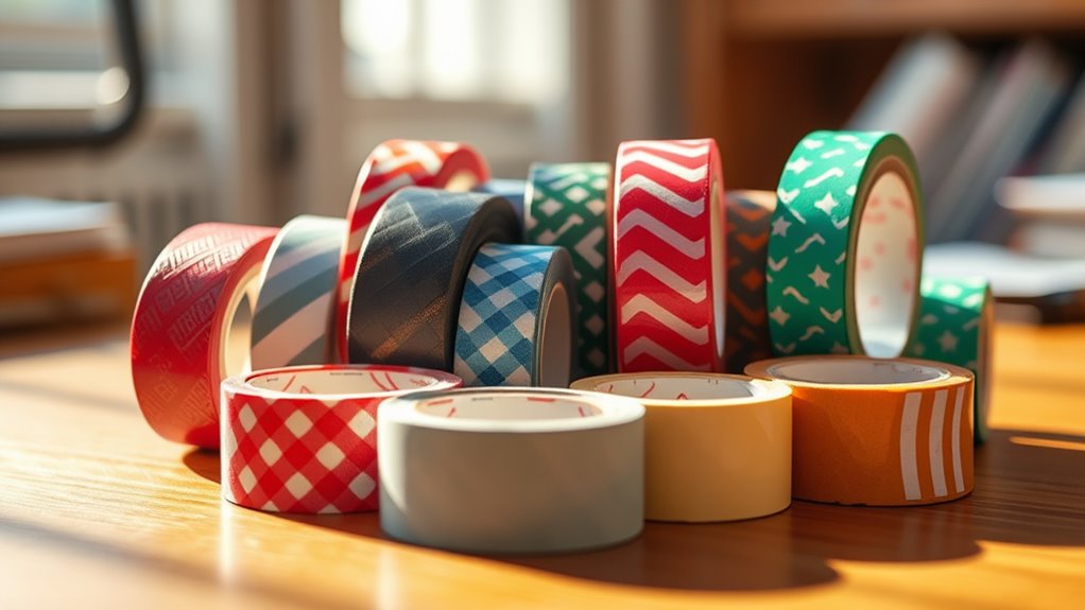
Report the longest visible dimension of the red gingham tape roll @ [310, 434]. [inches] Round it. ~2 inches
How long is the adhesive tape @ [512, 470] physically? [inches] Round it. ~2 inches
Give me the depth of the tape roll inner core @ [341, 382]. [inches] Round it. ~20 inches
